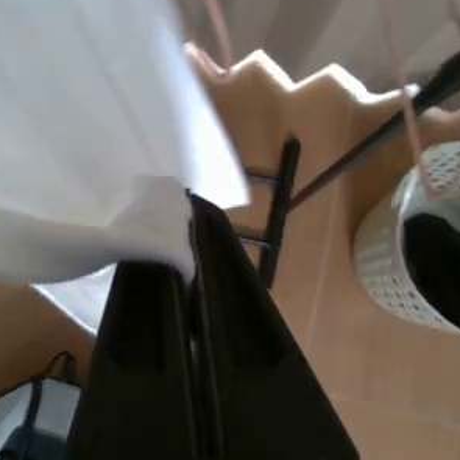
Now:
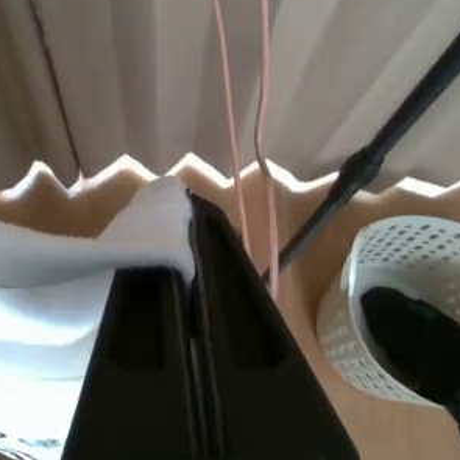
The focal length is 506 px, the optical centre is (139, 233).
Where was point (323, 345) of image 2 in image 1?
[357, 260]
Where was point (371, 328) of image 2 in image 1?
[409, 253]
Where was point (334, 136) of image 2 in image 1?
[424, 46]
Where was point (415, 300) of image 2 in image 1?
out of view
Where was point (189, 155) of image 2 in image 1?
[258, 51]
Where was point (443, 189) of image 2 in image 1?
out of view
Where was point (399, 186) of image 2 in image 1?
out of view
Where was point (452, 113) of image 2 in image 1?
out of view
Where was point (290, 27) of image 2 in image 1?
out of view
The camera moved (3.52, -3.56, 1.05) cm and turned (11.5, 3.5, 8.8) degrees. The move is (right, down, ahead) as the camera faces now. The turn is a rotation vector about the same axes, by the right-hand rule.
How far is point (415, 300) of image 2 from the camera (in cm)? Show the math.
Match in image 1: out of view, so can't triangulate
Depth ≈ 126.9 cm
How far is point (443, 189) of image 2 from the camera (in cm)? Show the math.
Match in image 1: out of view, so can't triangulate
Depth ≈ 140.5 cm
